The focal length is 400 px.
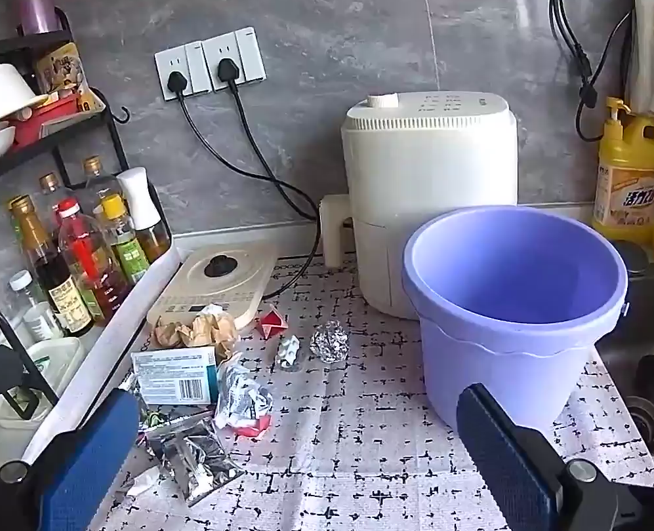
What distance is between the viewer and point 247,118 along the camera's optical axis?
0.61 m

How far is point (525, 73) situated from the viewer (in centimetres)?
51.8

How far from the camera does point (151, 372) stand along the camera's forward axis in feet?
1.39

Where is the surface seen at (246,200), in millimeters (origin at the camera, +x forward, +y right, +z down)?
(684, -139, -114)

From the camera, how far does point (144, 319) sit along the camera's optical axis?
23.45 inches

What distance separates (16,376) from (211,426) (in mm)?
266

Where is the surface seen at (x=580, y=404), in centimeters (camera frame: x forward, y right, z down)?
(33.7, 26.4, 14.0)

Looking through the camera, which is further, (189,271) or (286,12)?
(189,271)

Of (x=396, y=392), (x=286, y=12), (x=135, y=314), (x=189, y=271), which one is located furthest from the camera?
(x=189, y=271)

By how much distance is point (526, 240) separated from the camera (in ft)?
1.24

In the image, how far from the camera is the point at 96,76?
1.885 feet

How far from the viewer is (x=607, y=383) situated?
36.1 cm

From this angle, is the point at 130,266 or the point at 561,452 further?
the point at 130,266

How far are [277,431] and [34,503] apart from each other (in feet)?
1.17

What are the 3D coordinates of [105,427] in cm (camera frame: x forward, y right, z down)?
(8.5, -5.6, 4.1)

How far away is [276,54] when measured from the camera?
0.55 meters

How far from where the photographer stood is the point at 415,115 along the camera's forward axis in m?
0.39

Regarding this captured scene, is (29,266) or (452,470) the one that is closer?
(452,470)

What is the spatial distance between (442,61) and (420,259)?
36.0 centimetres

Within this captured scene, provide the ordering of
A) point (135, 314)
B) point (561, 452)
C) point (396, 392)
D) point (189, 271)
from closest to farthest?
1. point (561, 452)
2. point (396, 392)
3. point (135, 314)
4. point (189, 271)

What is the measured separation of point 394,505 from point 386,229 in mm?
283

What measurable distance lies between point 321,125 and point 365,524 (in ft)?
1.77

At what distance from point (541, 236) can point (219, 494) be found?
402 millimetres
